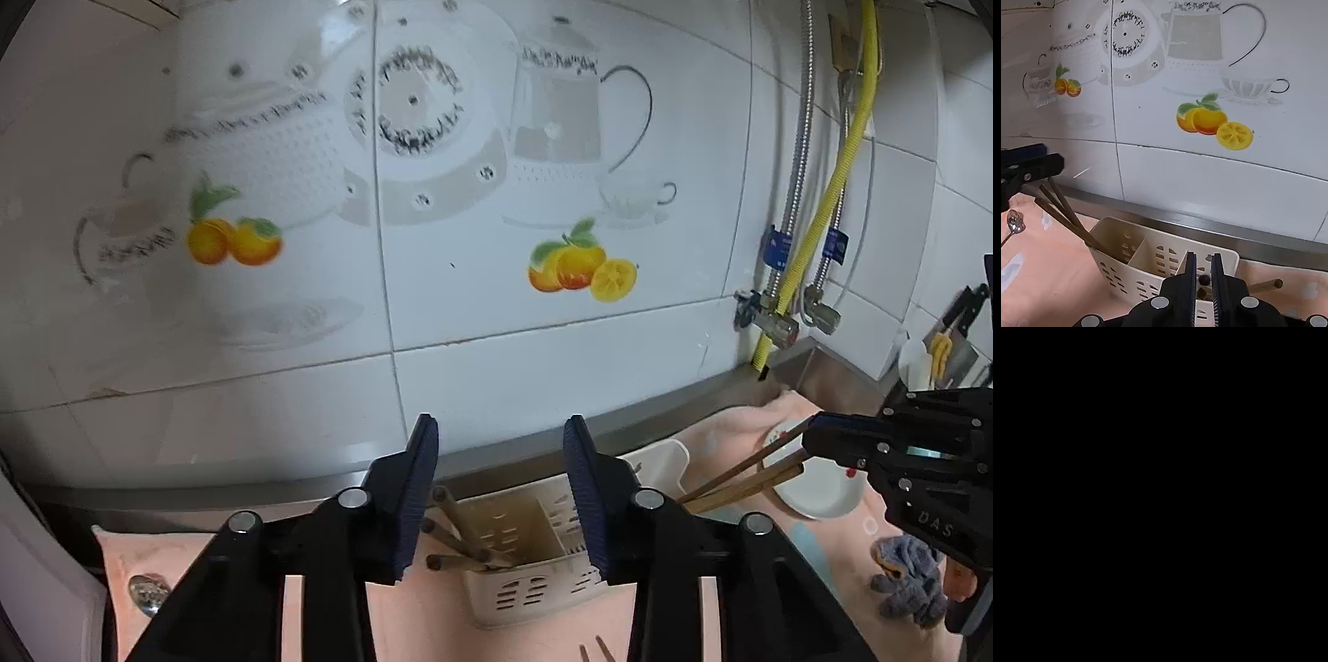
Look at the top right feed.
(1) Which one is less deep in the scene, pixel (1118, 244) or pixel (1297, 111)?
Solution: Pixel (1297, 111)
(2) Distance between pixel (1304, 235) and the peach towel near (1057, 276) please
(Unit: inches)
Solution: 17.8 inches
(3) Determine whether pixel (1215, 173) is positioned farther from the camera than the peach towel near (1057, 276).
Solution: No
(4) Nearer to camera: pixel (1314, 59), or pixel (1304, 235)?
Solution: Pixel (1314, 59)
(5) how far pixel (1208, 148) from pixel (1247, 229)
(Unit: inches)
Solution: 5.5 inches
